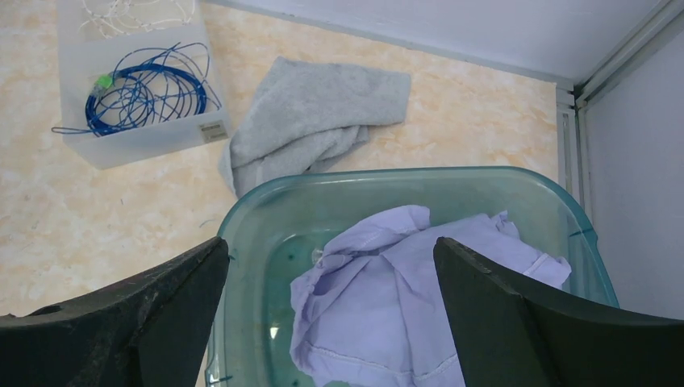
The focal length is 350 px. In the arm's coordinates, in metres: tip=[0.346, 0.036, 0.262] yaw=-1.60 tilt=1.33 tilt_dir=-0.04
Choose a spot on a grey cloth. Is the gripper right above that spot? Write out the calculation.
Grey cloth: at (319, 101)
Spot straight below the gripper: (320, 308)
Error right in the image ≈ -0.008 m
Error up in the image ≈ 0.249 m
Image right, in the arm's axes = (cos(yaw), sin(yaw)) = (cos(-1.60), sin(-1.60)) = (-0.029, -1.000)
Image up, in the arm's axes = (-sin(yaw), cos(yaw)) = (1.000, -0.029)
Move = error right × image right + error up × image up = -0.008 × (-0.029, -1.000) + 0.249 × (1.000, -0.029) = (0.249, 0.001) m
Goal = tip + move = (0.346, 0.036) + (0.249, 0.001) = (0.595, 0.037) m
Distance to move = √(0.249² + 0.001²) = 0.249 m
Lined up (within 0.02 m)? 0.249 ≥ 0.02, so no
